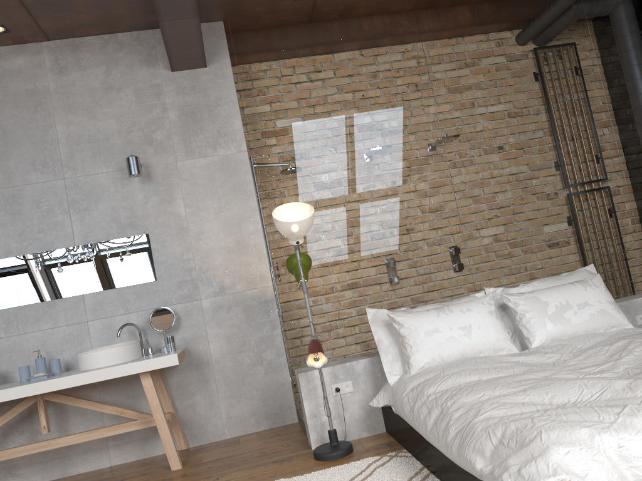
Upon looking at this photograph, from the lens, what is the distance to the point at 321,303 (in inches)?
154

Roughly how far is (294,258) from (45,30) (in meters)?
2.68

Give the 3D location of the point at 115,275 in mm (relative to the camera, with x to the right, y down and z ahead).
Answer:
(-1602, 276, 4326)

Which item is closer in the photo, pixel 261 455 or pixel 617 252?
pixel 261 455

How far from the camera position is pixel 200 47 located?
4.32m

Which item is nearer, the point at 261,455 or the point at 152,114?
the point at 261,455

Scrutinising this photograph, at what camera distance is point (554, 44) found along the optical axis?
4391 millimetres

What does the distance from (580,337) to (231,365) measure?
8.29 ft

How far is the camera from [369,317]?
371 cm

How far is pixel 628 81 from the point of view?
4976mm

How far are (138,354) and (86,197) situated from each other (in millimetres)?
1326

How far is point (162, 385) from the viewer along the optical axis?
422cm

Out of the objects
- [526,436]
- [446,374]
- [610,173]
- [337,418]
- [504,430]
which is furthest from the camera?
[610,173]

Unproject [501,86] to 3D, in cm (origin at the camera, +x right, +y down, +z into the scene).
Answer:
(139, -119, 429)

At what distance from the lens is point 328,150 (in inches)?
159

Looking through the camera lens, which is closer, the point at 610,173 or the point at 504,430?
the point at 504,430

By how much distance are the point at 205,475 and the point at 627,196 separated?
3.72 m

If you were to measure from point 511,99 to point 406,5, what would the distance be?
1.09m

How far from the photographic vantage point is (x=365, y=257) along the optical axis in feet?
13.1

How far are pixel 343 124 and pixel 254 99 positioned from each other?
2.19 ft

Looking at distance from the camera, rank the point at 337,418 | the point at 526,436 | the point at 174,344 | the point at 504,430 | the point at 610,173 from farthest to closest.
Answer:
1. the point at 610,173
2. the point at 174,344
3. the point at 337,418
4. the point at 504,430
5. the point at 526,436

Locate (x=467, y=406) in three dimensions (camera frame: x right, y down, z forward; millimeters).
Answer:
(656, 746, 2491)

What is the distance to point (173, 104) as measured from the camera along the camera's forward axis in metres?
4.54
